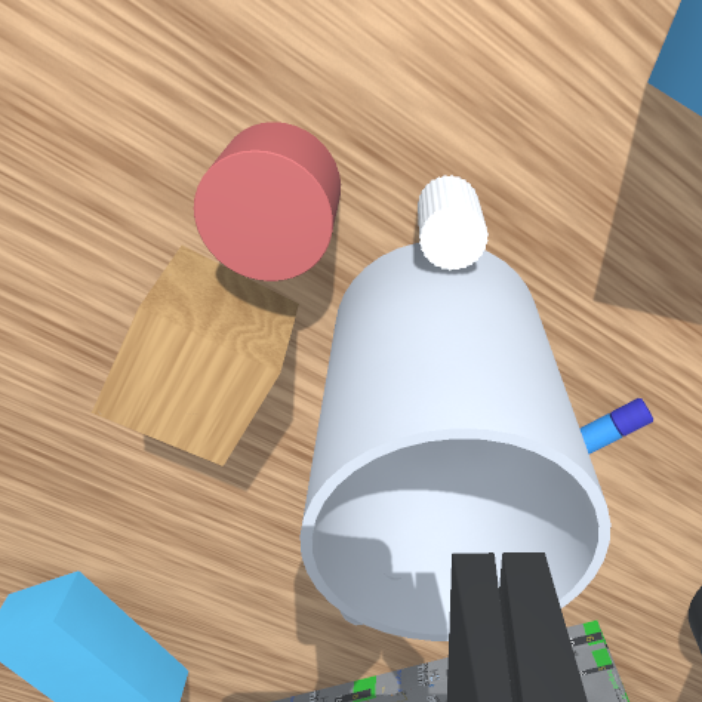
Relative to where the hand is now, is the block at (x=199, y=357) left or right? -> left
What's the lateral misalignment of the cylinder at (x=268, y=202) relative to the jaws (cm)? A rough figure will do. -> 5 left
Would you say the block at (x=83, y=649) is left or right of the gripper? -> left
